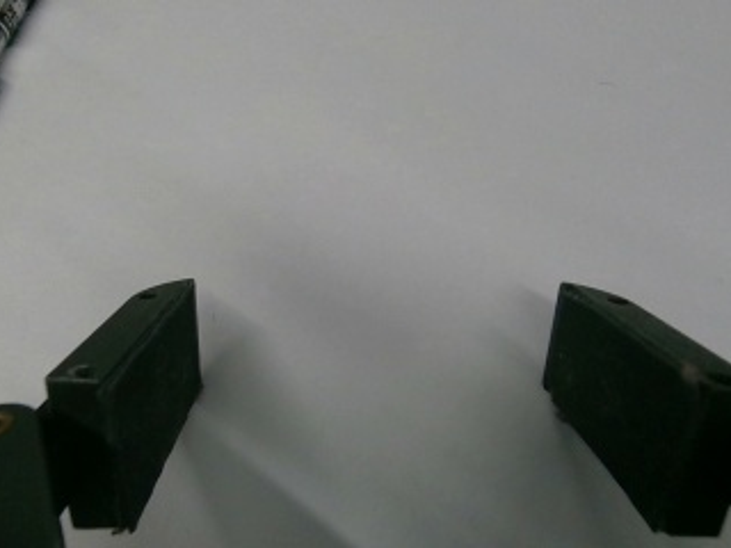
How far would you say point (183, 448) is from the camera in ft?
0.304

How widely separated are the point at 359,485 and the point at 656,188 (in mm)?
106

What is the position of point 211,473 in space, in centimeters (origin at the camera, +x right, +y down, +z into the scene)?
(-2.9, 3.8, 9.1)

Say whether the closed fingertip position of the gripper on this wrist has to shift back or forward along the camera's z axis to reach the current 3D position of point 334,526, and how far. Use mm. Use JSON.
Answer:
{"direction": "back", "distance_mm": 25}

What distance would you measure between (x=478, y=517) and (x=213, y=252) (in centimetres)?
7.7

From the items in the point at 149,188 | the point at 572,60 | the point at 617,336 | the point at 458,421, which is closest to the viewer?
the point at 617,336

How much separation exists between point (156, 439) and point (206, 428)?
2.8cm

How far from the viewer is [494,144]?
0.452 ft

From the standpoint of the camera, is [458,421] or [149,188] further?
[149,188]

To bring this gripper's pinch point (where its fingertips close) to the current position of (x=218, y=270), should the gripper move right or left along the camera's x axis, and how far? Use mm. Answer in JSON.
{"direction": "left", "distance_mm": 33}

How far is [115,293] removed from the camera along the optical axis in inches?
3.80

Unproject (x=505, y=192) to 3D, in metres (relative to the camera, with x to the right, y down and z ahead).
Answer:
(0.035, -0.021, 0.130)

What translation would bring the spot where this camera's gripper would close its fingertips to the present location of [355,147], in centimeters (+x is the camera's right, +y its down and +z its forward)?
(-0.2, -4.1, 2.2)

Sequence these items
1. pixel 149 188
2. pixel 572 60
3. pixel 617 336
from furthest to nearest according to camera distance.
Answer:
pixel 572 60 → pixel 149 188 → pixel 617 336

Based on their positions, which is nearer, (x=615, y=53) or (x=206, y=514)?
(x=206, y=514)

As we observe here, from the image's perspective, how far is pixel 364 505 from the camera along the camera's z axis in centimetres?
9.0

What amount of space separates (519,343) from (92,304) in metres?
0.089

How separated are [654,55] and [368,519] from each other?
160mm

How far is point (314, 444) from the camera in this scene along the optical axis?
0.312 feet

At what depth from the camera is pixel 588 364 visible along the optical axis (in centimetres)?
8.1

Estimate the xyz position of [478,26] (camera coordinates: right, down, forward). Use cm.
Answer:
(3.6, -8.1, 16.4)

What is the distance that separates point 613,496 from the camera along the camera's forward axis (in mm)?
95

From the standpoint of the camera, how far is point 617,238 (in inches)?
4.91

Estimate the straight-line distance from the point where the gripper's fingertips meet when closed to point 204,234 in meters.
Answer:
0.041

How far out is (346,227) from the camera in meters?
0.121

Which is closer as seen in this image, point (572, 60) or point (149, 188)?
point (149, 188)

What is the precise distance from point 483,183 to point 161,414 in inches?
3.77
